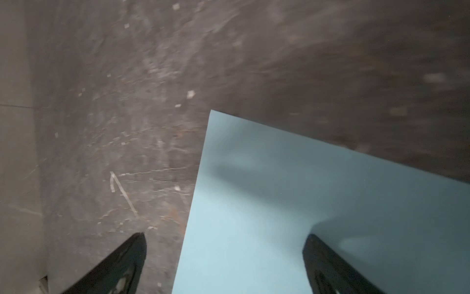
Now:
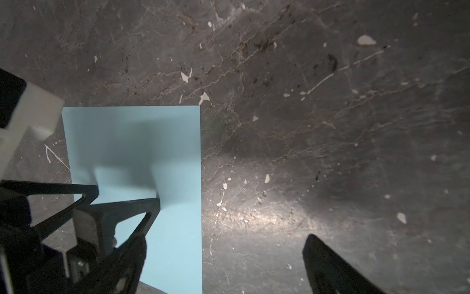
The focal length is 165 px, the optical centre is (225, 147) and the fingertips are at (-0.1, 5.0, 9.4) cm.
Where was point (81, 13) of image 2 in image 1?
[183, 37]
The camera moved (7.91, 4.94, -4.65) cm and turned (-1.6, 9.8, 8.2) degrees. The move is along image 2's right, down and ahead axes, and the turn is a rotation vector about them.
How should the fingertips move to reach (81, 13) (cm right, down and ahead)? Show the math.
Match in image 1: (183, 37)
Lens distortion: small
Without the rotation = (183, 37) rotated by (1.6, -9.8, -8.2) degrees = (133, 32)
Parallax in x = 133 - 81 = 52 px
Pixels from centre = 133 - 225 = -92 px
Depth = (focal length × move right - pixels from centre × move ahead) / parallax = (165 × 7.91 - (-92) × (-4.65)) / 52 = (1305.15 - 427.8) / 52 = 877.35 / 52 = 16.9 cm
Right of the camera ≈ -14.7 cm
Down from the camera ≈ -12.9 cm
From the fingertips = (right, down, depth) - fingertips = (-14.7, -12.9, 16.9) - (-0.1, 5.0, 9.4) = (-14.6, -17.9, 7.5) cm
Is that point where the fingertips would close? no
